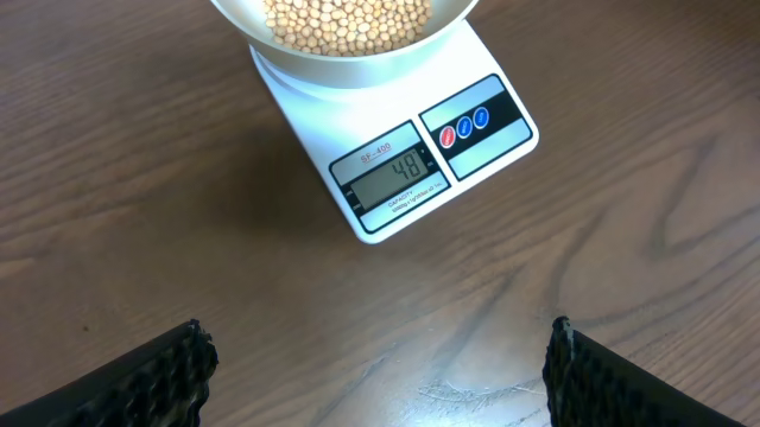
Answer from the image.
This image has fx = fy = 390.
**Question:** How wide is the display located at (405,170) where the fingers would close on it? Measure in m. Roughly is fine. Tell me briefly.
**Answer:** A grasp on the display located at (405,170) requires a jaw opening of about 0.02 m.

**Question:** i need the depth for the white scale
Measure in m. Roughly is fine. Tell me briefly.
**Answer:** From the lens, the white scale is about 0.27 m away.

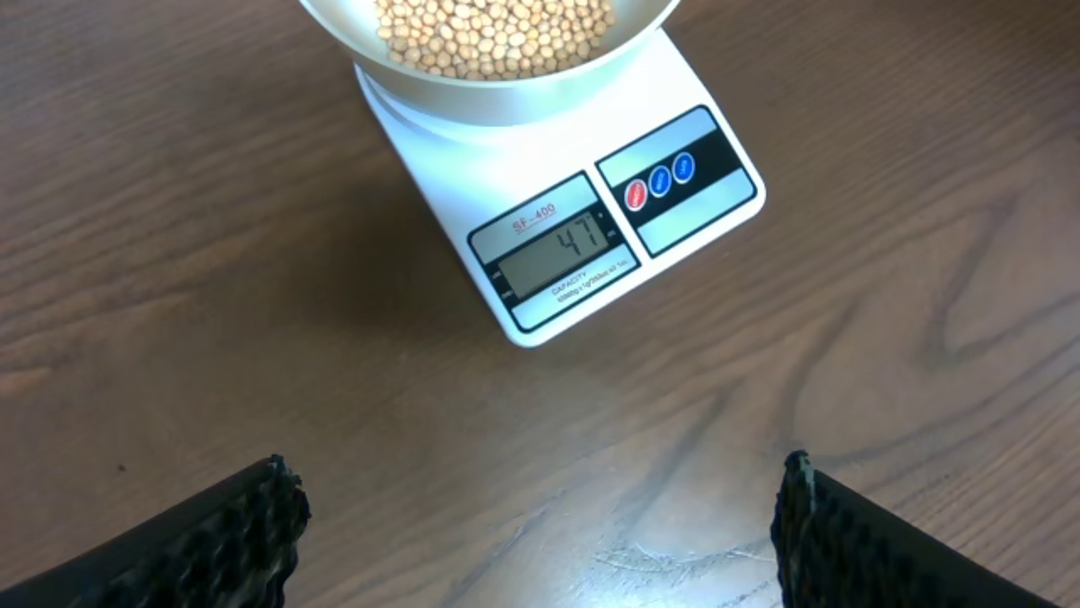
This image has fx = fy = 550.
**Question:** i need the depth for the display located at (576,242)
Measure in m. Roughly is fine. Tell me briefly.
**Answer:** From the lens, the display located at (576,242) is about 0.27 m away.

